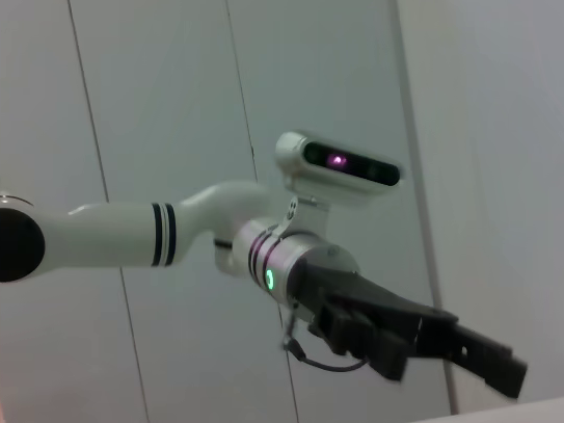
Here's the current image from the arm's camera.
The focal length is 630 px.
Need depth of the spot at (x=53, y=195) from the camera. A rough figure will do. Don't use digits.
five feet
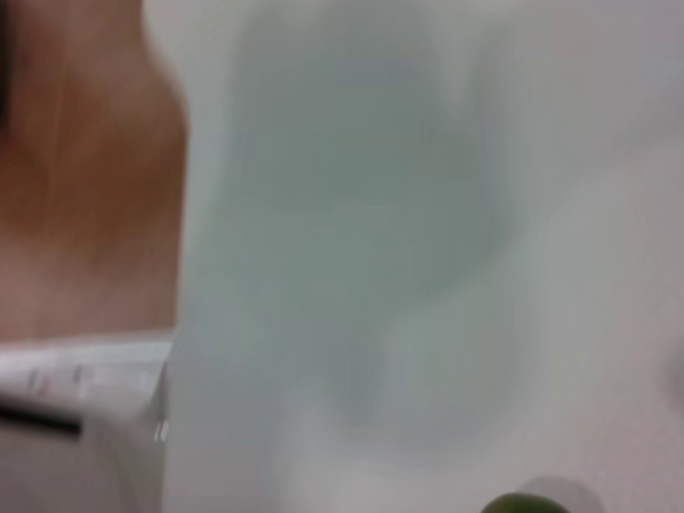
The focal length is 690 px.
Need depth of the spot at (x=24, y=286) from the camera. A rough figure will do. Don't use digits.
four feet
